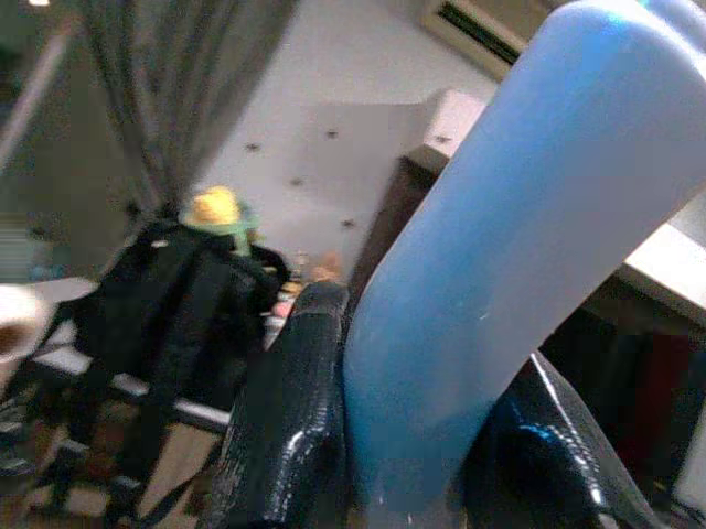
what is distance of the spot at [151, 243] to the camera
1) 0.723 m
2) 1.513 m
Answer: 1
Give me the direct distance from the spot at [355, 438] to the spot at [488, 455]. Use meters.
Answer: 0.019 m
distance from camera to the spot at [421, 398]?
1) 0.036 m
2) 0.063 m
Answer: 2
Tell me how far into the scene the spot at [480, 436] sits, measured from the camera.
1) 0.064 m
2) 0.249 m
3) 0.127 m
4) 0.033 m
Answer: 1
